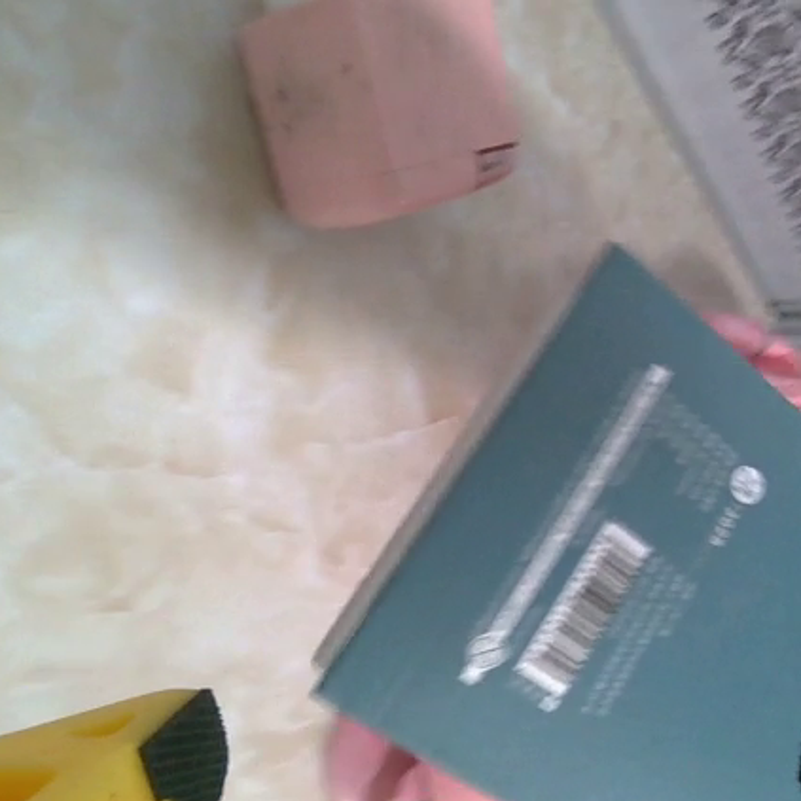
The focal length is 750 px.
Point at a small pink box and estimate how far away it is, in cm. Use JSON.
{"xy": [383, 108], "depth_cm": 21.7}
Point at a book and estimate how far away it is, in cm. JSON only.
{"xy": [606, 620], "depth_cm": 12.7}
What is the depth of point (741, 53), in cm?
49.0
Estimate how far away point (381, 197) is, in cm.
22.7
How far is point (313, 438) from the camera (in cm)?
27.6
